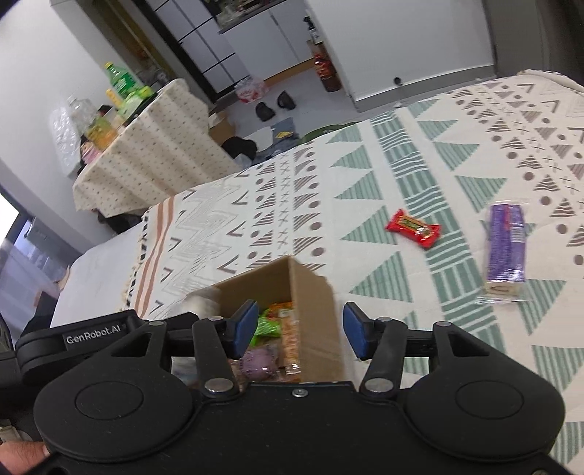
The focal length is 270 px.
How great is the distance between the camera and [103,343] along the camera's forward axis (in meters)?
0.11

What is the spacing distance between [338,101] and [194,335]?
1.76 meters

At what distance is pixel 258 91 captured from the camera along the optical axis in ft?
7.16

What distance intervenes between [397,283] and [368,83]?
4.408ft

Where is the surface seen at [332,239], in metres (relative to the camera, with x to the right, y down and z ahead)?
(0.045, -0.001, 0.376)

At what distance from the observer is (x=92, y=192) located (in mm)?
681

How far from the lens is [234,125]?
2093 mm

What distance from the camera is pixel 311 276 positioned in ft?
0.85

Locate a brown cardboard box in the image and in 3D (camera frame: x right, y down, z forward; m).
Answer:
(314, 314), at (0.013, 0.065, 0.232)

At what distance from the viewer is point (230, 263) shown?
0.46 meters

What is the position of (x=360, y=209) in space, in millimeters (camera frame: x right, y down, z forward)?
(88, -45, 388)

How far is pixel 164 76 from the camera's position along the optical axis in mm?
2320

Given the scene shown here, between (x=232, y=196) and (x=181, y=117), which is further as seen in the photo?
(x=181, y=117)

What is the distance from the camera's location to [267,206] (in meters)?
0.51

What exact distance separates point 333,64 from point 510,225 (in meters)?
1.53

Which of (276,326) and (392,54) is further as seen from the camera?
(392,54)

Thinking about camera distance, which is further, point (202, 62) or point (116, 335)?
point (202, 62)

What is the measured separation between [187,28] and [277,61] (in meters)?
1.22
